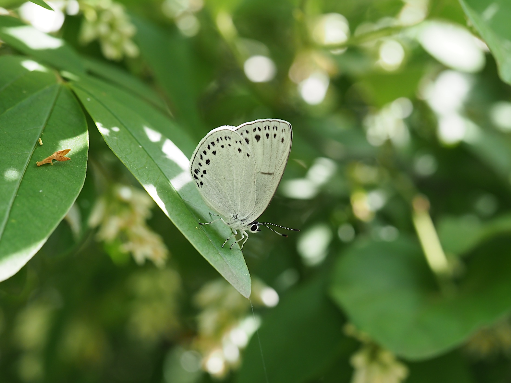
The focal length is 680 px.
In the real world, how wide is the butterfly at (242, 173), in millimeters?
15 mm
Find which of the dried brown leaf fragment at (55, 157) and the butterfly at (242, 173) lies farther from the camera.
The butterfly
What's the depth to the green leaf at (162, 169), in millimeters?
92 mm
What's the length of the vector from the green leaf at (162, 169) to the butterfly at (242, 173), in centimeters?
2.1 cm
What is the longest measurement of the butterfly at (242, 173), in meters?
0.021 m
